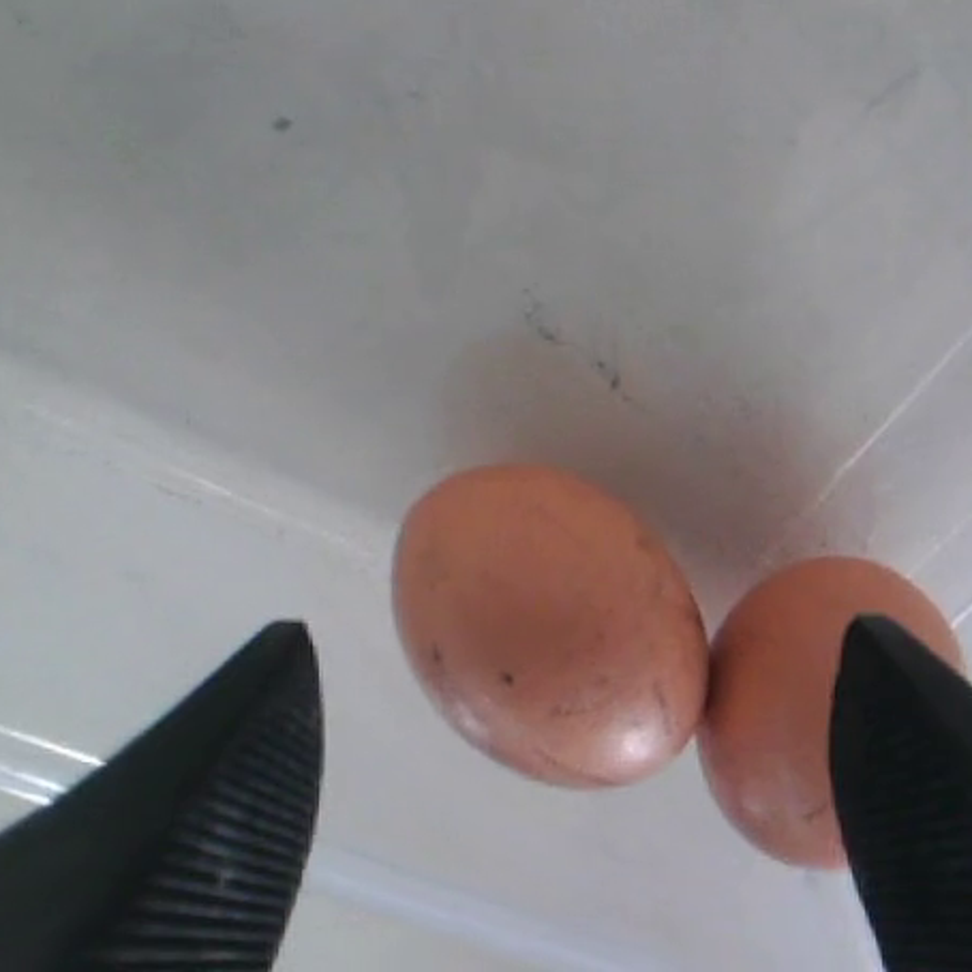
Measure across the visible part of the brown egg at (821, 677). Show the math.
Real size ≈ 4.4 cm
Edge pixels: (736, 824), (885, 570)
Size in pixels = √((885 - 736)² + (824 - 570)²) = 294 px
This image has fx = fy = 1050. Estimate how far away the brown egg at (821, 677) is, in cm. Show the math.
Depth = focal length · real size / size in pixels = 1050 · 4.4 / 294 = 15.7 cm
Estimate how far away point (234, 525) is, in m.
0.191
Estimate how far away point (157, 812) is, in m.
0.081
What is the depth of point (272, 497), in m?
0.187
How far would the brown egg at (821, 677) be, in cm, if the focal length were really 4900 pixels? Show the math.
Depth = focal length · real size / size in pixels = 4900 · 4.4 / 294 = 73.3 cm
